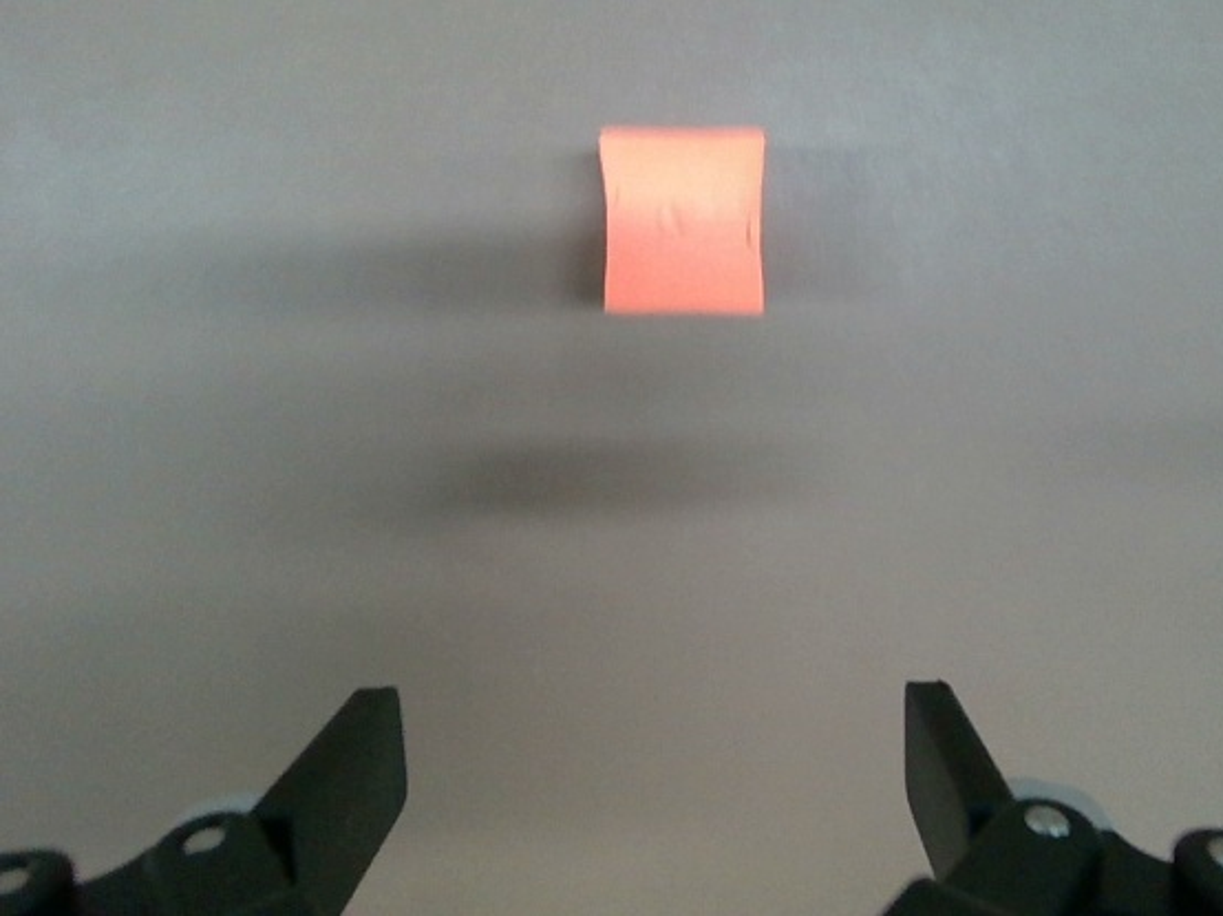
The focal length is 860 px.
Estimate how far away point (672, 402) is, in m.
0.379
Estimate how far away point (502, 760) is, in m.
0.412
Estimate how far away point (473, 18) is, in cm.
34.6
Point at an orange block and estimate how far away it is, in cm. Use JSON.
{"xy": [678, 186], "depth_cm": 32.6}
